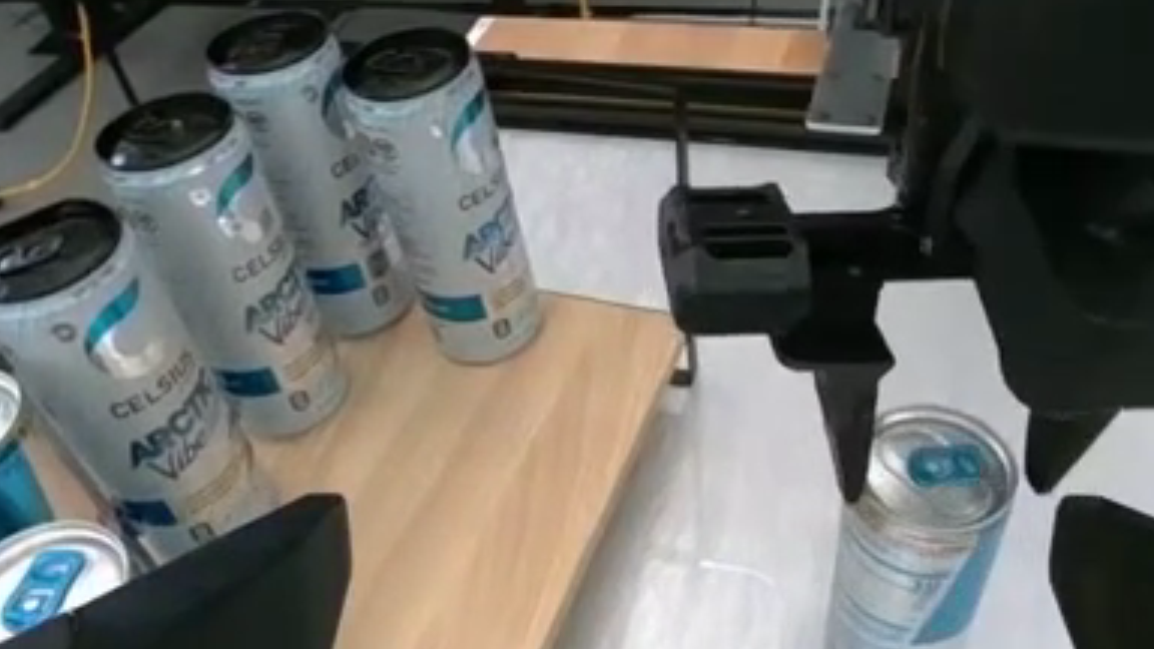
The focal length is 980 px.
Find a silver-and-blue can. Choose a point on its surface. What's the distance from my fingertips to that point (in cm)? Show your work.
Where the fingertips would meet: at (694, 535), depth ≈ 11.0 cm
Silver-and-blue can: at (915, 563), depth ≈ 30.5 cm
Ahead = object depth − fingertip depth = 30.5 − 11.0 = 19.5 cm
Right of the fingertips ≈ 8.8 cm
Down from the fingertips ≈ 4.3 cm
Total distance = √(ahead² + right² + down²) = √(19.5² + 8.8² + 4.3²) = 21.8 cm
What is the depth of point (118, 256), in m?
0.322
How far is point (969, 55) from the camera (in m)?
0.151
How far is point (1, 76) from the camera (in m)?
2.769
